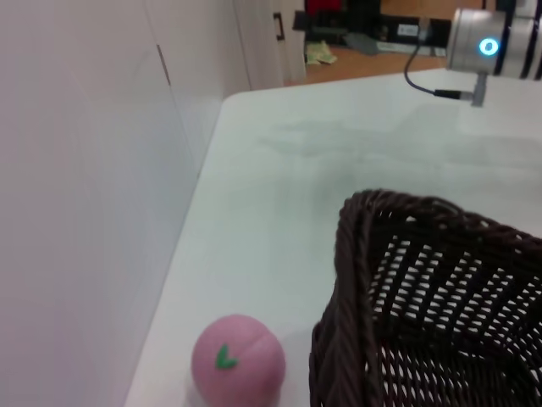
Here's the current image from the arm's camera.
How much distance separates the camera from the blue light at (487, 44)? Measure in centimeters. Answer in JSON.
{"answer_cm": 39.9}

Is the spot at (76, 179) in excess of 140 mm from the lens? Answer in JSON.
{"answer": true}

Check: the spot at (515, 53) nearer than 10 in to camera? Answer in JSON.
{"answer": false}

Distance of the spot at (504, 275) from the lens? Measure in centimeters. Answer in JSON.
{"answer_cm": 35.6}

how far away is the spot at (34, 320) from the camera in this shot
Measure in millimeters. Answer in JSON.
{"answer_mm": 295}

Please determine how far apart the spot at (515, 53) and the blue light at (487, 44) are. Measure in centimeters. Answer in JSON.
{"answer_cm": 2.1}

